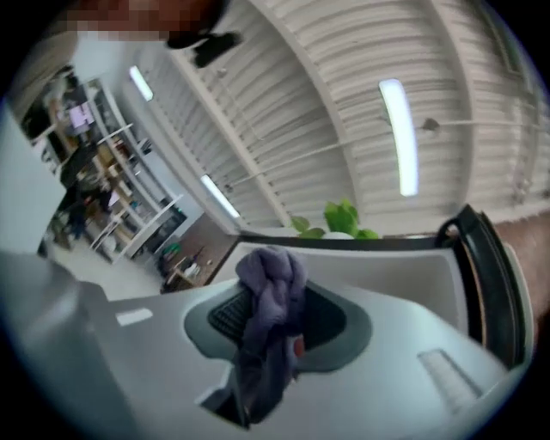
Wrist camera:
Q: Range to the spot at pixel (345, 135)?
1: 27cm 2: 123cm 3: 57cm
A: 2: 123cm
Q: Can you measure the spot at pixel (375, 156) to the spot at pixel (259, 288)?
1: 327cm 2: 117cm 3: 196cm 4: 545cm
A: 3: 196cm
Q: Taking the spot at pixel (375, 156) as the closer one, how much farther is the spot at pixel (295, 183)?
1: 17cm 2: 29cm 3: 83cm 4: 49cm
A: 3: 83cm
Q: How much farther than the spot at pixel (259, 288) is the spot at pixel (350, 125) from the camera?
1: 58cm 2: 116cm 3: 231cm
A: 2: 116cm
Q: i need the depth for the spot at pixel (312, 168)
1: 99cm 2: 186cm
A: 2: 186cm
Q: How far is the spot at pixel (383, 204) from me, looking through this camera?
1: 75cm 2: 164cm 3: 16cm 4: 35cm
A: 2: 164cm
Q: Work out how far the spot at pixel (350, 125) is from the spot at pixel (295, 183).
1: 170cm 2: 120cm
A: 2: 120cm
